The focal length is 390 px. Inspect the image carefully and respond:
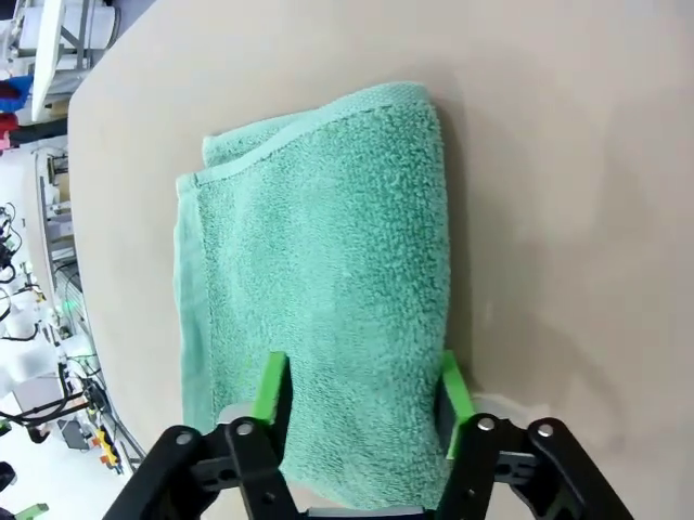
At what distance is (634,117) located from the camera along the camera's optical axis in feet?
0.30

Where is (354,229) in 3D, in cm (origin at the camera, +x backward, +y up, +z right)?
(-13.9, 1.3, 0.2)

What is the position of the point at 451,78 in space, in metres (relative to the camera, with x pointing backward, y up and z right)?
(-0.127, 0.067, 0.037)

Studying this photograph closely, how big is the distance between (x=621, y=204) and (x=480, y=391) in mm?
88

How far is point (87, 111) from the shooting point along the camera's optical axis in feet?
1.35

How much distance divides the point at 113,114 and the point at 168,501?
1.310 feet

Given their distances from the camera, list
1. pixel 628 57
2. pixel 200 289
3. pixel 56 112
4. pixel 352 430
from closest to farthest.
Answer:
1. pixel 628 57
2. pixel 352 430
3. pixel 200 289
4. pixel 56 112

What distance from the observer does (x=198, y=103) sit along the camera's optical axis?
230mm

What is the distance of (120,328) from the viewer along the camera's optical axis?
0.45 metres

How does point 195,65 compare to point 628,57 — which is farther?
point 195,65

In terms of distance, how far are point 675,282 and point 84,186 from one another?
2.012ft

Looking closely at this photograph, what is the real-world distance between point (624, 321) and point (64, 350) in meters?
1.77

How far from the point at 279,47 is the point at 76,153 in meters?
0.48

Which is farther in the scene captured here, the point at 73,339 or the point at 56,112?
the point at 56,112

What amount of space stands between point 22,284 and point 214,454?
3705mm

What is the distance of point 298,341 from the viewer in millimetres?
169

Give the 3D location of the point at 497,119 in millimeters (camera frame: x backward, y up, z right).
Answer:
(-121, 50, 50)

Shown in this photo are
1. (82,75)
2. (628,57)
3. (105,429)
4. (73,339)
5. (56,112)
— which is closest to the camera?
(628,57)

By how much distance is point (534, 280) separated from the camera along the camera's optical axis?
0.12 metres

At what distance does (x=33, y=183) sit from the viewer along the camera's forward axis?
1082mm

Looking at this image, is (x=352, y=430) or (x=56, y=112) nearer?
(x=352, y=430)

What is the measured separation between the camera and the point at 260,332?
0.19m

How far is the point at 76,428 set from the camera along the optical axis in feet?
6.77
